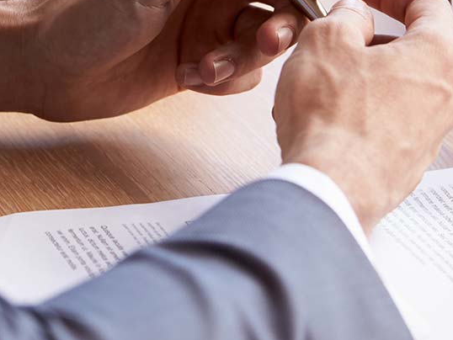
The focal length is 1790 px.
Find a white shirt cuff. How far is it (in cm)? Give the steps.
Position in the image: (342, 212)
Opposite edges: (297, 164), (420, 326)
Apparent size = √((420 − 297)² + (326 − 164)²) = 203 px
Real size ≈ 7.9 cm
Depth = focal length × real size / apparent size = 1790 × 7.9 / 203 = 69.7 cm
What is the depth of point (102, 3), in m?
0.822
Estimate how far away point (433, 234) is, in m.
0.762
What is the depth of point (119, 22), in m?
0.817
